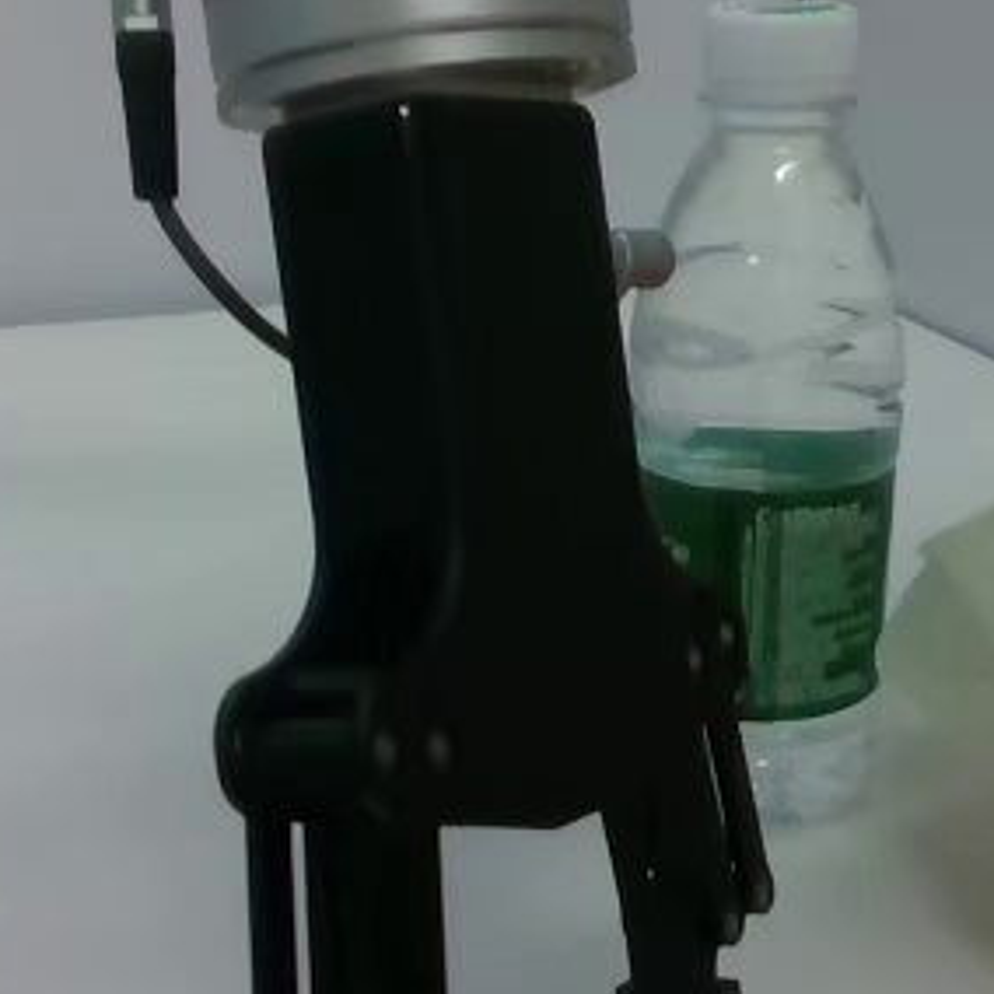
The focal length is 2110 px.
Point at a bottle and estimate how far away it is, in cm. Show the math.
Location: (768, 351)
Edges: (766, 1), (766, 820)
Span in the image = 820 - 1 = 819 px
Real span ≈ 17.6 cm
Depth = focal length * real span / span in the image = 2110 * 17.6 / 819 = 45.3 cm
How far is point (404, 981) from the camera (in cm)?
26.7
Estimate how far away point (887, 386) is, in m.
0.45
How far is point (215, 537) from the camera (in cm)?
63.7
